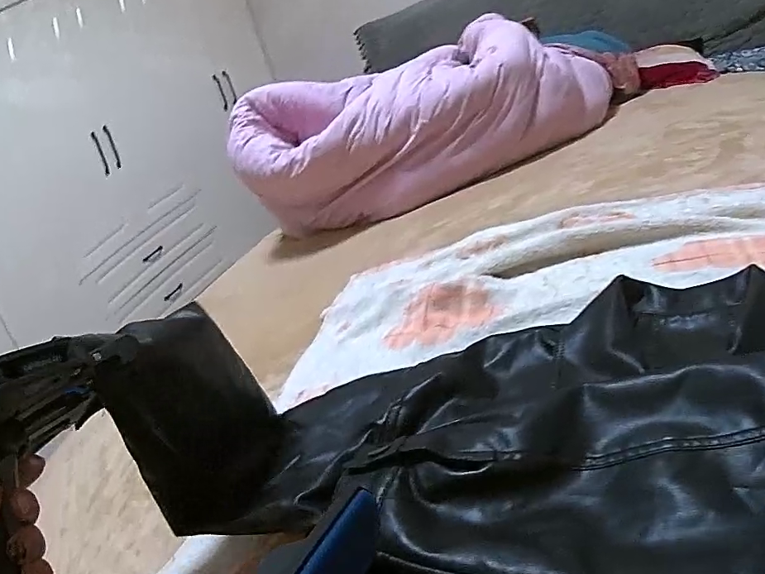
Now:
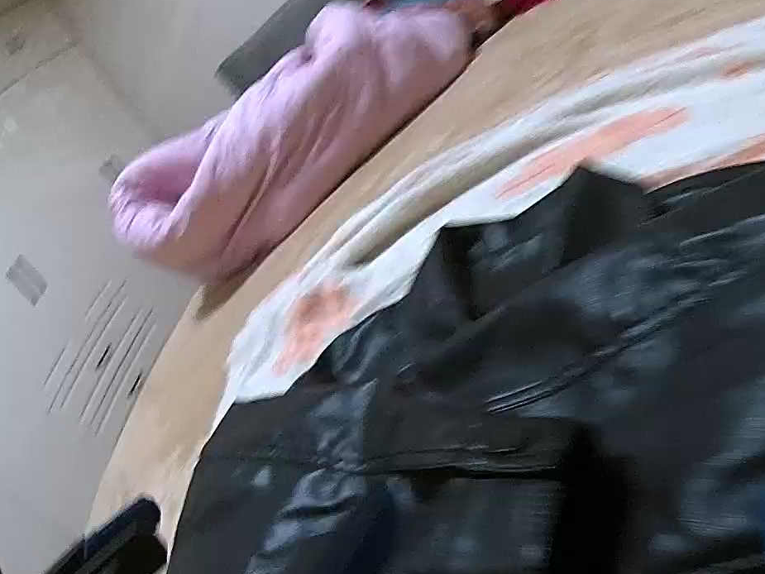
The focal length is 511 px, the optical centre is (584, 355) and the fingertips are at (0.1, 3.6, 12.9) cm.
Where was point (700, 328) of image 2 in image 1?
out of view
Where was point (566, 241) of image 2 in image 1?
[743, 330]
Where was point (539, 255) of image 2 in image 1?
[707, 332]
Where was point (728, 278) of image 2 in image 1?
out of view
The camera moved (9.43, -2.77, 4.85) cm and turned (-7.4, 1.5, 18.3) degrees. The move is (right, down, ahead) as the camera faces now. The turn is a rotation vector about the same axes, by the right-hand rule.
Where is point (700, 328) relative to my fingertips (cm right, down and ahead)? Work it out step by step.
In image 1: out of view, so can't triangulate
Depth by eye ≈ 19.6 cm
Right of the camera = (x - centre x) · depth / focal length = (700 - 584) · 19.6 / 511 = 4.4 cm
Down from the camera = (y - centre y) · depth / focal length = (328 - 355) · 19.6 / 511 = -1.0 cm
Offset = (right, down, depth) - fingertips = (4.4, -1.0, 19.6) - (0.1, 3.6, 12.9) = (4.3, -4.6, 6.7) cm
Is that point where the fingertips would close? no
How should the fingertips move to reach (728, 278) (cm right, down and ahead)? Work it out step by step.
In image 1: out of view, so can't triangulate
Depth by eye ≈ 20.1 cm
Right of the camera ≈ 5.8 cm
Down from the camera ≈ -3.1 cm
Offset = (right, down, depth) - fingertips = (5.8, -3.1, 20.1) - (0.1, 3.6, 12.9) = (5.7, -6.7, 7.2) cm
Is that point where the fingertips would close? no
